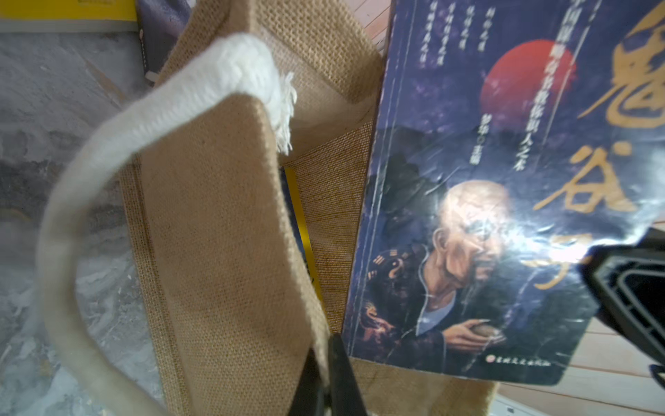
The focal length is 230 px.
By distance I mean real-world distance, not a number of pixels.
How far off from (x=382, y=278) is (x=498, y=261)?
0.059 meters

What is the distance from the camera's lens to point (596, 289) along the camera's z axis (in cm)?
11.7

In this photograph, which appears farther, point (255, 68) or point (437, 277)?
point (437, 277)

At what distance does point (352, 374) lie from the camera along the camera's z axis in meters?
0.071

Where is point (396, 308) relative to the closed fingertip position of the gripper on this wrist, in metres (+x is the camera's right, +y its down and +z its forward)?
(0.039, -0.001, 0.034)

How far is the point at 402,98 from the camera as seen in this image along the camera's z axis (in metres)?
0.102

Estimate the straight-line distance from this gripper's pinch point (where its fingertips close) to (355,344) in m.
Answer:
0.050

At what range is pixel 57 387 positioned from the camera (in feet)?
0.540

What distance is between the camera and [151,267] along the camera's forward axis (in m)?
0.205

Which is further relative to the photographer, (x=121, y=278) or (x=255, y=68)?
(x=121, y=278)

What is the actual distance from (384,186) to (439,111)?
0.125 feet

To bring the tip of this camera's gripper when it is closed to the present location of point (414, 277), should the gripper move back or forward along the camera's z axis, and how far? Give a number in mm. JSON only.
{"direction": "forward", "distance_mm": 29}

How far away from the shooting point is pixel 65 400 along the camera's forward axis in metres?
0.166

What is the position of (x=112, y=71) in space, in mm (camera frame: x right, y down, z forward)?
(-204, -126, 221)

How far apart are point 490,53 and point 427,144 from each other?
0.040 metres

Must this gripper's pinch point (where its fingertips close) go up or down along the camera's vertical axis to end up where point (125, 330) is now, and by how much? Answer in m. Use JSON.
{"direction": "down", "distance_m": 0.043}

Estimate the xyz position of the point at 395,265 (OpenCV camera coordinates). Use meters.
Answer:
(0.037, 0.026, 0.124)

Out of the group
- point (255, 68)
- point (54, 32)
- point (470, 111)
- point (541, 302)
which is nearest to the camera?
point (255, 68)

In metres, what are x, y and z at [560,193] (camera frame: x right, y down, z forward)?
(0.109, -0.009, 0.108)

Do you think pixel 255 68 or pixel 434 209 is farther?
pixel 434 209

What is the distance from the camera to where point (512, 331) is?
129 millimetres

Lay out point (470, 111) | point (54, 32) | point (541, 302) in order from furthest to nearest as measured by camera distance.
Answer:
point (54, 32) → point (541, 302) → point (470, 111)

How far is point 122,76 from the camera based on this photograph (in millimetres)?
227

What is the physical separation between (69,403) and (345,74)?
0.925 ft

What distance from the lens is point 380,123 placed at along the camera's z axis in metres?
0.106

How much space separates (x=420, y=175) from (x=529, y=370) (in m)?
0.127

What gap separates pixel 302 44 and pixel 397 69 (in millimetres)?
43
